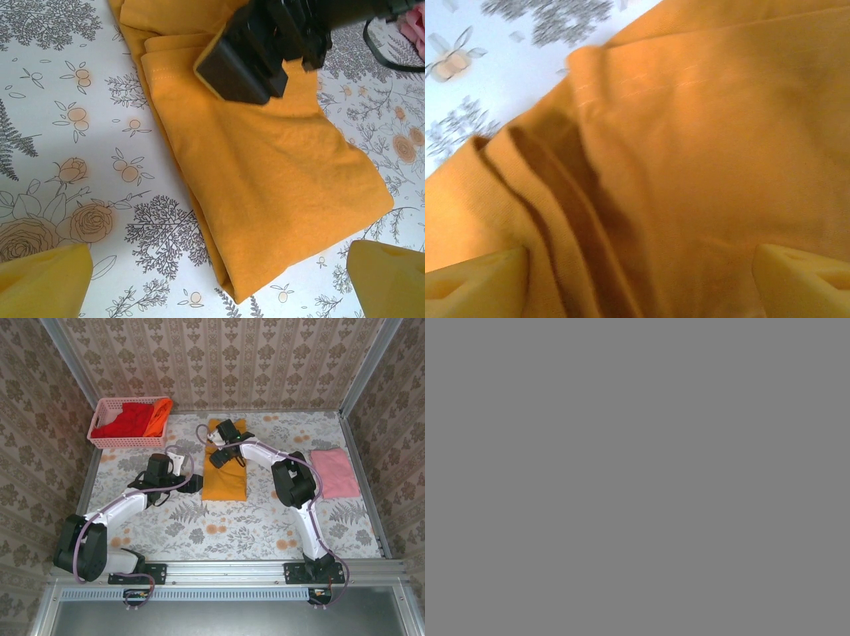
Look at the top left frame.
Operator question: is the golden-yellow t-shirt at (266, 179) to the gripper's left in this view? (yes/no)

no

